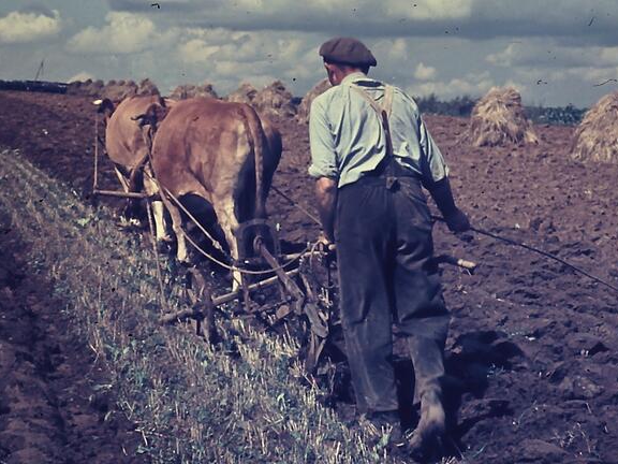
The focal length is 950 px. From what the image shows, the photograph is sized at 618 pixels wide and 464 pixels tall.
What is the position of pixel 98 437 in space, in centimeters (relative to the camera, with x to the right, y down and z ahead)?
(-120, 117, 538)

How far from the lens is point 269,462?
4880mm

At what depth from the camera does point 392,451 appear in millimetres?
5123

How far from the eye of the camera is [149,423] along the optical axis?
5459 mm

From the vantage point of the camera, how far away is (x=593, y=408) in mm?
5649

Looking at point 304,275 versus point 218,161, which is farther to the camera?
point 218,161

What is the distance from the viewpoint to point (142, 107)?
420 inches

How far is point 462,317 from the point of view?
754 centimetres

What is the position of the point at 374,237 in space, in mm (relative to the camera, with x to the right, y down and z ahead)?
(366, 33, 5274)

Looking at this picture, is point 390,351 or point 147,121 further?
point 147,121

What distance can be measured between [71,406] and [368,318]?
6.52 ft

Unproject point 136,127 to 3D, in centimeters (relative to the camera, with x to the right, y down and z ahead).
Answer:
(-193, -117, 1060)

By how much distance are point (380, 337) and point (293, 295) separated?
48.3 inches

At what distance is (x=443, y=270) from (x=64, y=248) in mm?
4066

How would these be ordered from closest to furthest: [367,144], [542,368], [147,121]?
[367,144] < [542,368] < [147,121]

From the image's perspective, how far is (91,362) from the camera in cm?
675

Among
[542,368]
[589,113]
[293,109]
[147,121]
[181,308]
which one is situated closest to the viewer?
[542,368]

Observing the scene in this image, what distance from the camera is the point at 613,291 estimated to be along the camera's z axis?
8345 millimetres

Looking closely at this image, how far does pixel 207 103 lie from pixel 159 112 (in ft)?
4.02

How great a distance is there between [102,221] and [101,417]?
6.33 m

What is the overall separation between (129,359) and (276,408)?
4.75 ft

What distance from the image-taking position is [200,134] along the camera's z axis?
8.34 meters
